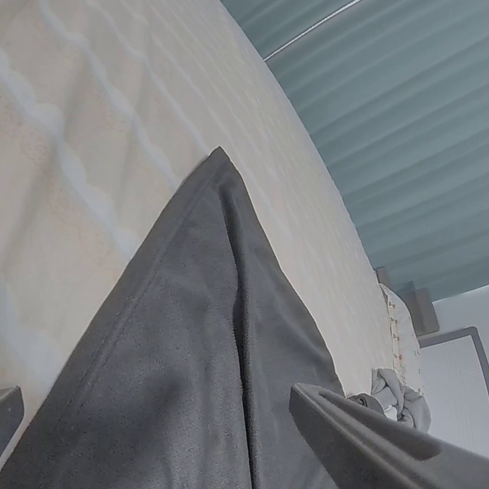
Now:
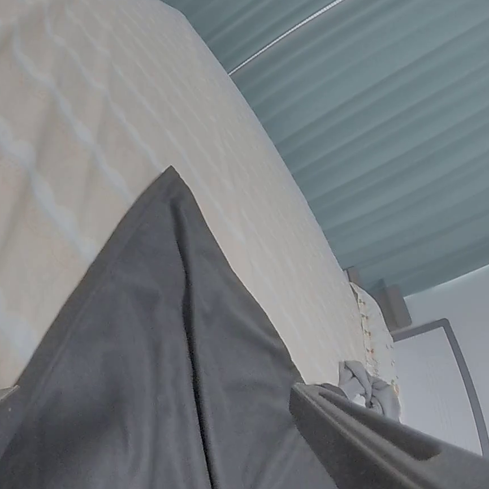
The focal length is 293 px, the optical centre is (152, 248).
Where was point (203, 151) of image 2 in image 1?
[247, 136]
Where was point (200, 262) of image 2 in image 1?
[252, 261]
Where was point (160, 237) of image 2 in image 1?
[210, 229]
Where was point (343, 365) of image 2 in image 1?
[377, 373]
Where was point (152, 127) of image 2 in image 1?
[195, 104]
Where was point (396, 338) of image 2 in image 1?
[423, 344]
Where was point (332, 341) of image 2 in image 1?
[366, 347]
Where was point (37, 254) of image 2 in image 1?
[63, 247]
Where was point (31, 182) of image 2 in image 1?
[57, 155]
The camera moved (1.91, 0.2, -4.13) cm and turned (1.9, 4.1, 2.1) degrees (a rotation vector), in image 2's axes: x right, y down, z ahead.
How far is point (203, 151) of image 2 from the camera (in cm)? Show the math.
Same point in image 1: (247, 136)
Lens distortion: too large to triangulate
Depth ≈ 43.8 cm
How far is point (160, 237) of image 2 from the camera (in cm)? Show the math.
Same point in image 1: (210, 229)
Lens distortion: small
With the camera's turn undone = (210, 229) rotated by (-1.9, -4.1, -2.1) degrees = (188, 237)
Parallax in x = 188 - 160 = 28 px
Pixels from centre = 188 - 152 = 36 px
Depth = (focal length × move right - pixels from centre × move ahead) / parallax = (293 × 1.91 - 36 × (-4.13)) / 28 = (559.63 - (-148.68)) / 28 = 708.31 / 28 = 25.3 cm
